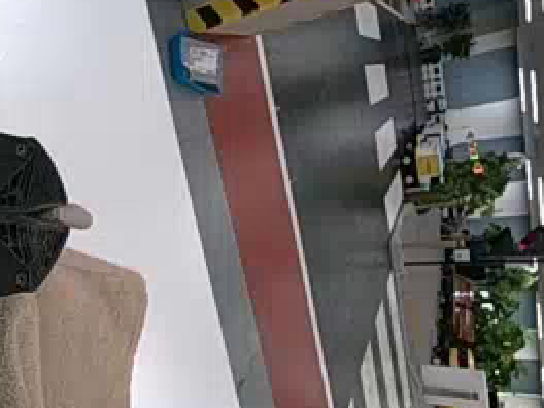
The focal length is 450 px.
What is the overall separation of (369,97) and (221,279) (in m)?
4.855

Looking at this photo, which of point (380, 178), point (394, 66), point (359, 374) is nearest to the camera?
point (359, 374)

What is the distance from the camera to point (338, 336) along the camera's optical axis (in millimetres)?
3950

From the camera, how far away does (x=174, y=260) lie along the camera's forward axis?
19.57 inches

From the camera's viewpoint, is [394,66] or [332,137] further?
[394,66]

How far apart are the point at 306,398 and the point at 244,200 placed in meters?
1.531

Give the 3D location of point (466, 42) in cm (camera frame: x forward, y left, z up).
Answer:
(1307.9, -528.3, 444.4)

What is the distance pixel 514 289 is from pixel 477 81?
19.192 feet

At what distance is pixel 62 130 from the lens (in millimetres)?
375

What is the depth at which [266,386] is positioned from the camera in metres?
2.530

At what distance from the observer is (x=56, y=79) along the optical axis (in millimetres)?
373

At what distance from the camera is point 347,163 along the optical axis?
4832mm

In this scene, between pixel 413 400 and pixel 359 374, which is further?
pixel 413 400

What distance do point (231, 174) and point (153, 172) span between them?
1.930 m

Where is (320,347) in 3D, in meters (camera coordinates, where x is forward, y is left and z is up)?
(3.477, -0.362, -1.103)

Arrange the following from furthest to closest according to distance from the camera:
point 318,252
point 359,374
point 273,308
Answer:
point 359,374
point 318,252
point 273,308

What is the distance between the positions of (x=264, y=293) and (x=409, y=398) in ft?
15.912

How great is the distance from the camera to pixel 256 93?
2.832m

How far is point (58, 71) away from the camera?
37.5 centimetres

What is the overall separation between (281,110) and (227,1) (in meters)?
1.288

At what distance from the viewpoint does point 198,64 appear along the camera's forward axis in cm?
195.9

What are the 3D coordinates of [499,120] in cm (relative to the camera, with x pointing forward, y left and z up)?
(1352.2, -636.1, 235.2)

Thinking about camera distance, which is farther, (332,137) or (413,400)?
(413,400)
